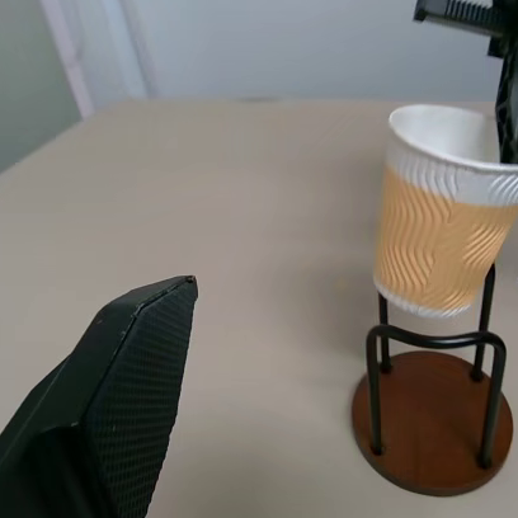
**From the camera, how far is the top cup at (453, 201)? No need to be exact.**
Maybe 22cm.

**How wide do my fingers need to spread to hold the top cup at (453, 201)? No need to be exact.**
Something like 6cm.

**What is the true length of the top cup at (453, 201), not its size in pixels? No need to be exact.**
I'd say 11cm.

